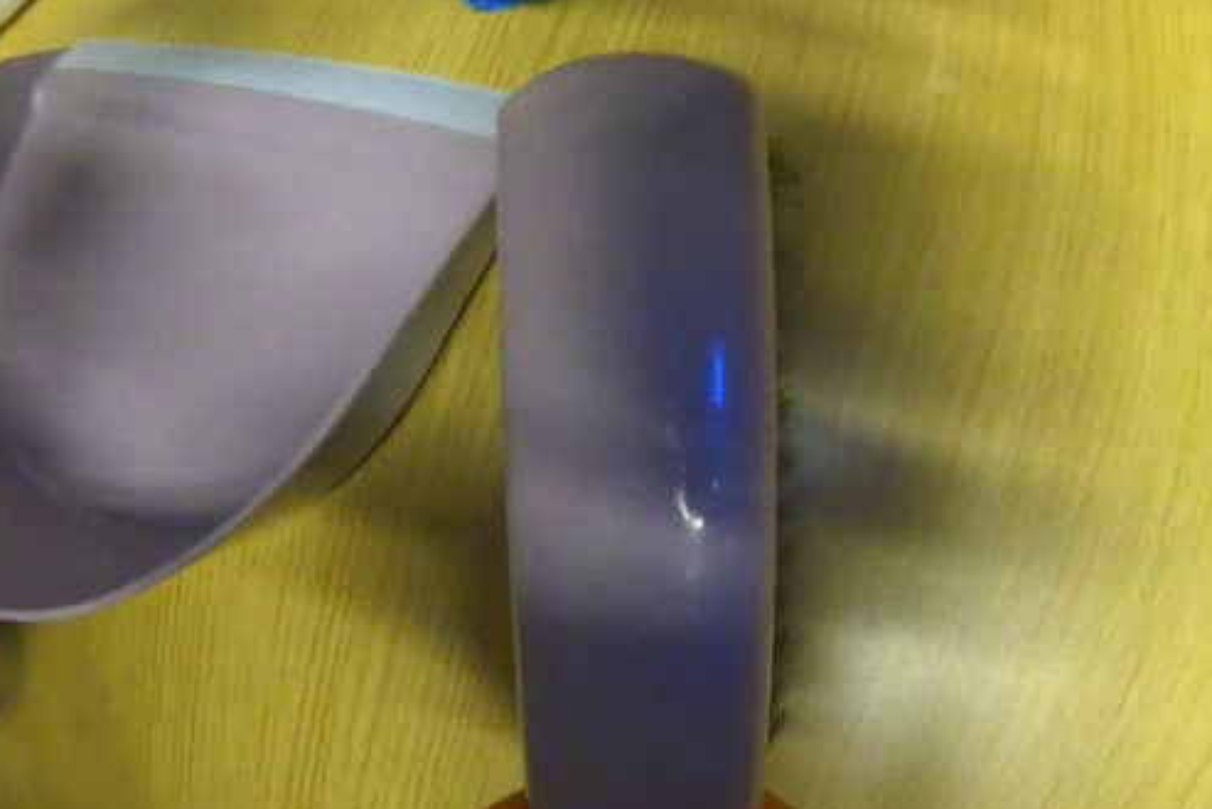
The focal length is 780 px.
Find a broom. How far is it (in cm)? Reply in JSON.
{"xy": [635, 446], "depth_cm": 9.7}
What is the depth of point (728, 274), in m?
0.097
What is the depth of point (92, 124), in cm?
18.1
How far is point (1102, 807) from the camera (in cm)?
15.0
